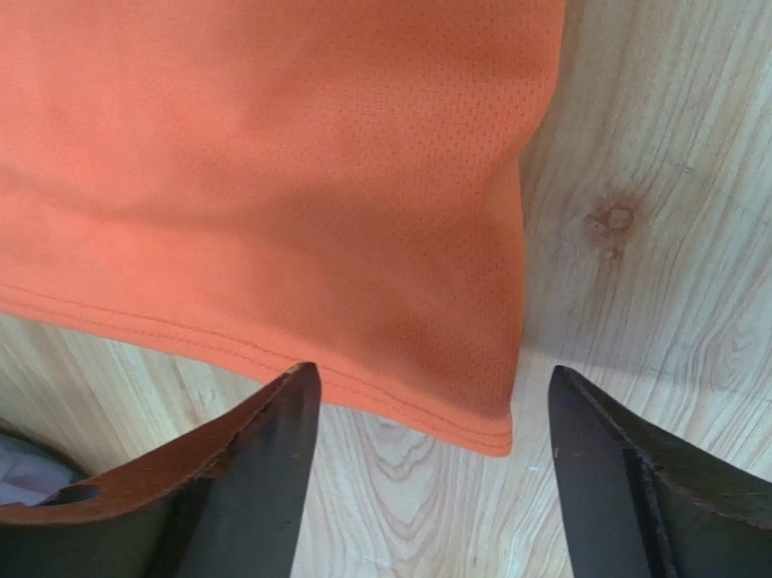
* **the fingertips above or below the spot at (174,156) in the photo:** Below.
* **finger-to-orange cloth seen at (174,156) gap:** 3.2 inches.
